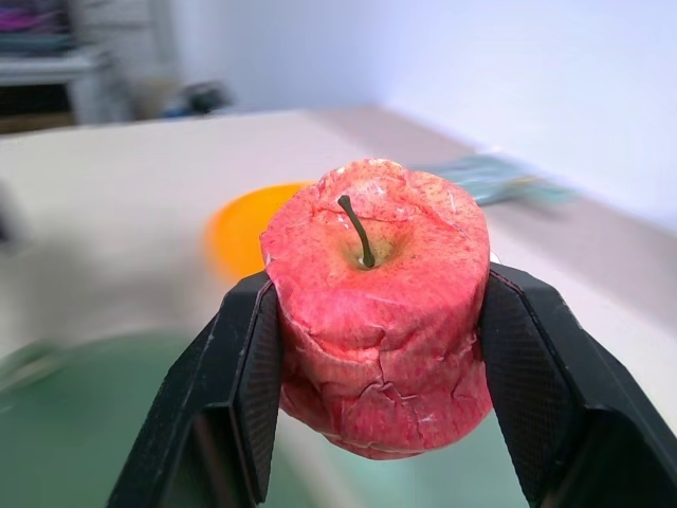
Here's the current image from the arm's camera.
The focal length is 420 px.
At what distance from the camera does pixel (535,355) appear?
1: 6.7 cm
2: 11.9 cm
1

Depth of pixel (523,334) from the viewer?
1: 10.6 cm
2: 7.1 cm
2

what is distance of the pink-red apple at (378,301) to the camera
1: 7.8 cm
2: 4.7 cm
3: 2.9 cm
1

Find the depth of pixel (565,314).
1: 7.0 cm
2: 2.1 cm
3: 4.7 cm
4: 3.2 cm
1

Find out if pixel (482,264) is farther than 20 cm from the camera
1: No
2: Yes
1

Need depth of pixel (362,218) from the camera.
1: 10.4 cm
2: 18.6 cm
1

